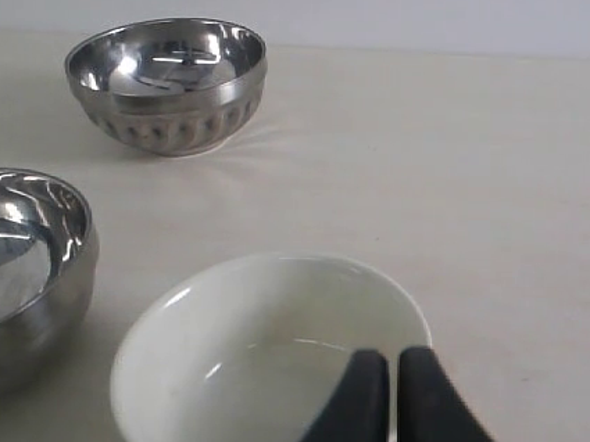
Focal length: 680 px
Looking down the gripper's axis, how far ahead of the tips is the white bowl @ <270, 369>? Tell me briefly.
19.4 centimetres more.
After going 14 centimetres forward, am I still short of the smooth steel bowl @ <13, 270>? (yes/no)
Yes.
Relative to where the hand is now, is the white bowl @ <270, 369> left or right? Tell me briefly.
Pretty sure it's left.
What side-to-side motion aligns the claw with the smooth steel bowl @ <13, 270>? Tell me briefly.
About 19.5 centimetres left, I think.
